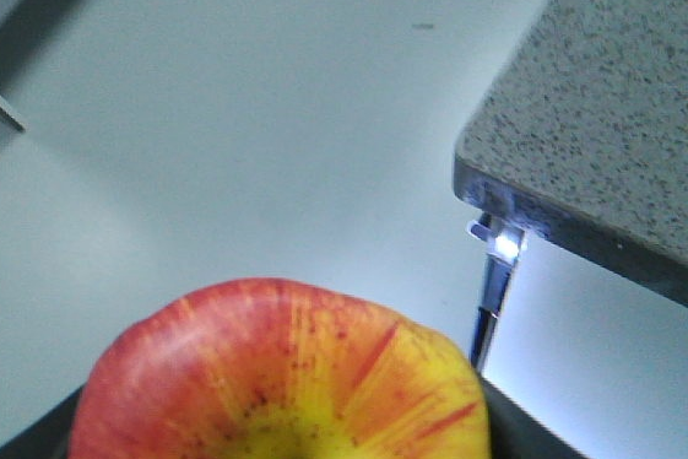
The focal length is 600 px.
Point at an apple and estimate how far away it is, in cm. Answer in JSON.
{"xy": [275, 426], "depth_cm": 8.7}
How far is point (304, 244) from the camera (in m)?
1.226
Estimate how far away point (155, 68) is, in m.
1.470
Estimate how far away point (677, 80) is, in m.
0.285
